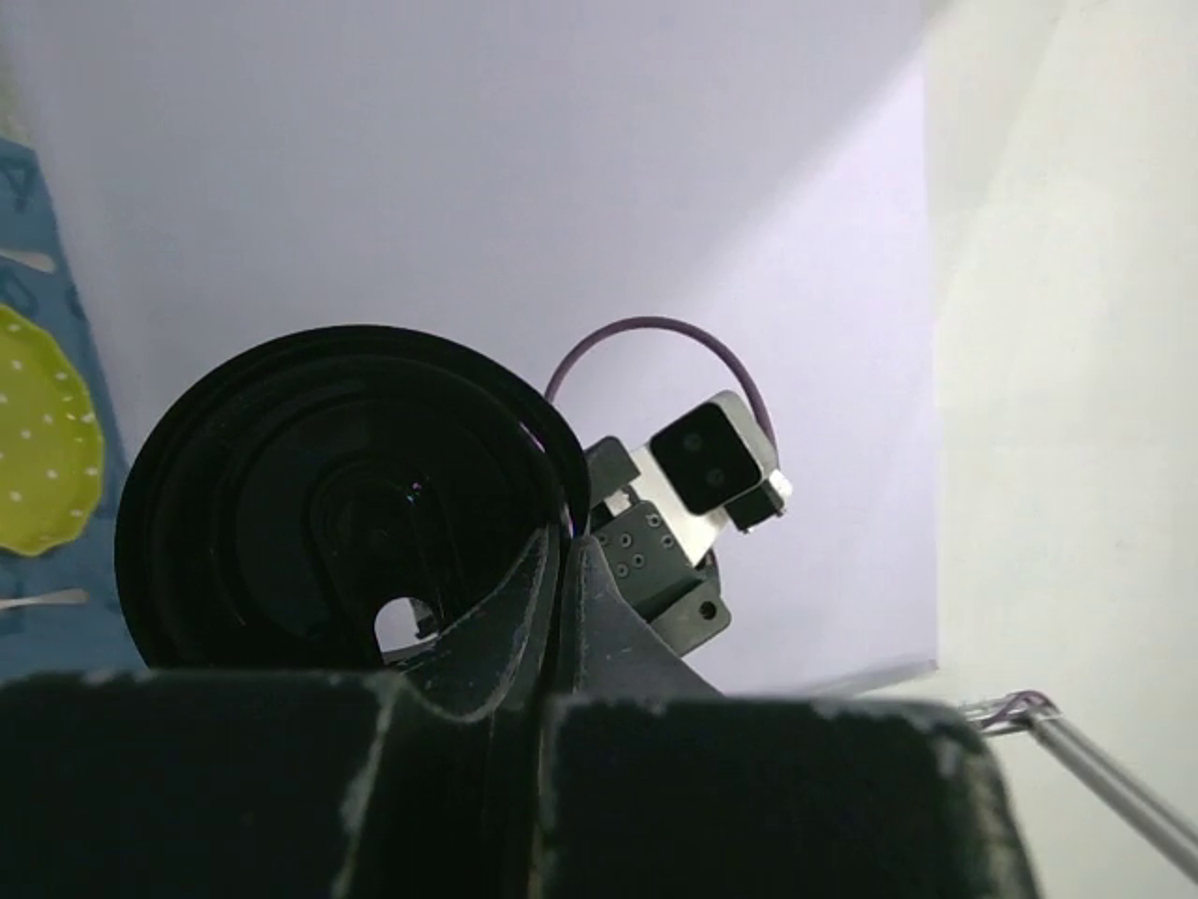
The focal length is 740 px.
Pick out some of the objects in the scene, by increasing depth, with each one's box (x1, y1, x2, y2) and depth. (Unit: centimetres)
1. yellow polka dot plate: [0, 305, 103, 556], 61.5 cm
2. blue placemat: [0, 139, 142, 680], 61.6 cm

